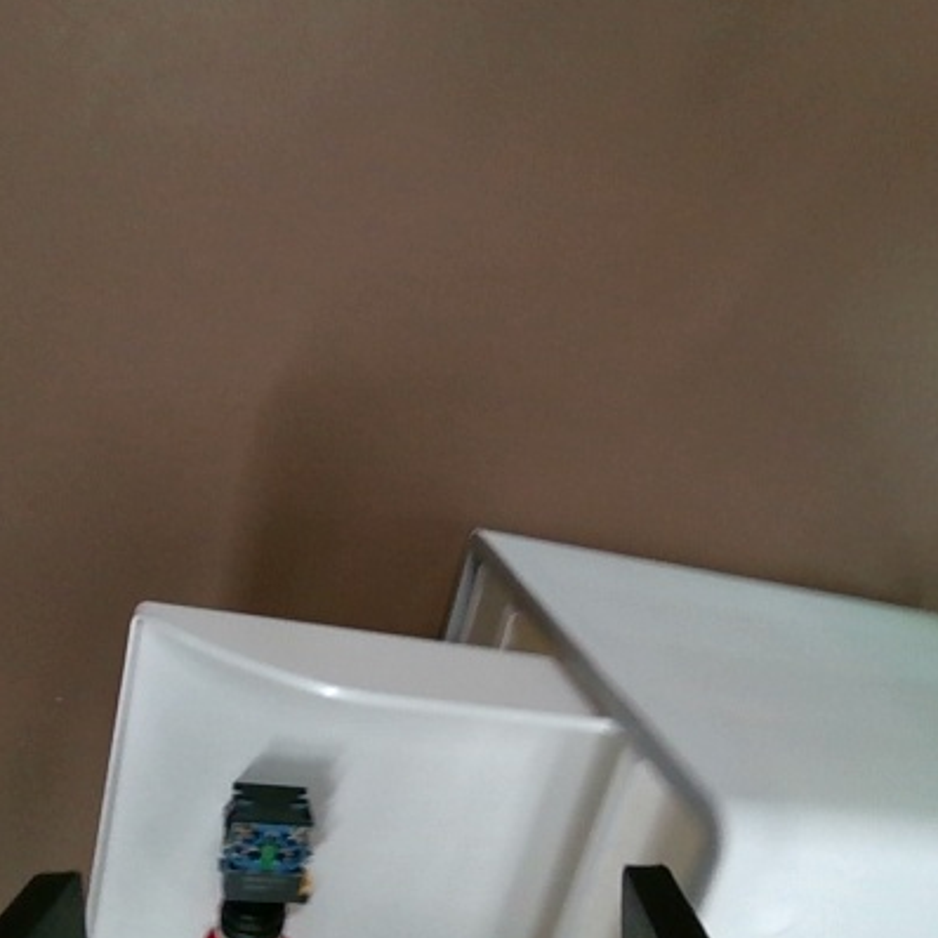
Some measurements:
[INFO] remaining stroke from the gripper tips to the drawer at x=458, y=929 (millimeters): 278
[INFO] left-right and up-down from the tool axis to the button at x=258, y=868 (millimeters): 55 left; 101 down
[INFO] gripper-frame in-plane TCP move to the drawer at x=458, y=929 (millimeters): 35 right; 164 down
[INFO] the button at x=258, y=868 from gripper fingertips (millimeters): 244
